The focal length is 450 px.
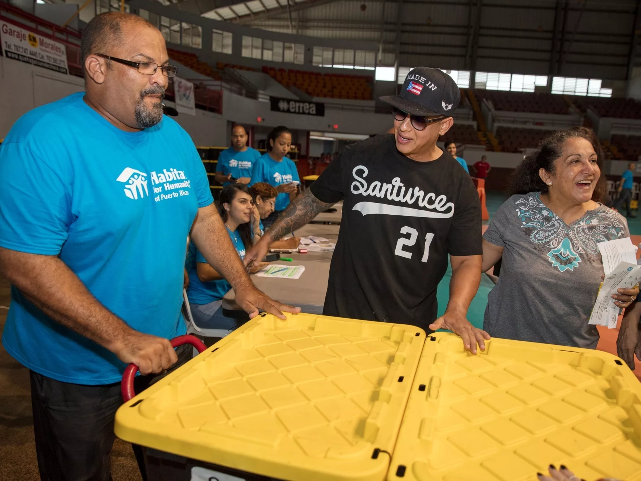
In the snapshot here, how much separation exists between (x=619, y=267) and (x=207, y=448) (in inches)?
58.5

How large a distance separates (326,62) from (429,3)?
20.5 ft

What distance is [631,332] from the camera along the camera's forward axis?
1.82 meters

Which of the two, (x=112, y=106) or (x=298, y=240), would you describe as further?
(x=298, y=240)

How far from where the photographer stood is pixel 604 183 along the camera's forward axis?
83.4 inches

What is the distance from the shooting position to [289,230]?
219cm

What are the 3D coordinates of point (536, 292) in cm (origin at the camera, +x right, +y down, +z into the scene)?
(92, 22, 189)

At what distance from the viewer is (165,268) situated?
5.07 feet

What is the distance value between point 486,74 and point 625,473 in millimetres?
27955

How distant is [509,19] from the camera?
934 inches

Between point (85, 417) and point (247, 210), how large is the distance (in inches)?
79.8

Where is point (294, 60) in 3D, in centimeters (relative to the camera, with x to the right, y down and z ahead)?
(-138, -950, 2377)

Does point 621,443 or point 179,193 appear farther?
point 179,193

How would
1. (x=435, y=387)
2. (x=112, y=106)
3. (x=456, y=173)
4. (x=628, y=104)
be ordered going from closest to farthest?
(x=435, y=387)
(x=112, y=106)
(x=456, y=173)
(x=628, y=104)

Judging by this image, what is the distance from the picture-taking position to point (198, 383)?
3.63 feet

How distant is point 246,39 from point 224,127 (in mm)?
9272

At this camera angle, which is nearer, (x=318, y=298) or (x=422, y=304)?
(x=422, y=304)

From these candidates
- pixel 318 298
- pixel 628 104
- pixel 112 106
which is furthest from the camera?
pixel 628 104

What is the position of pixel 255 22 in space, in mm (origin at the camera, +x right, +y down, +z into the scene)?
(-3600, -12020, 24983)

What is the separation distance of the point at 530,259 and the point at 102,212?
1.63 m

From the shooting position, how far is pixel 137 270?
146 cm

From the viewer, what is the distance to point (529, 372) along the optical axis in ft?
4.10

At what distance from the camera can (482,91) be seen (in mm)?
25122
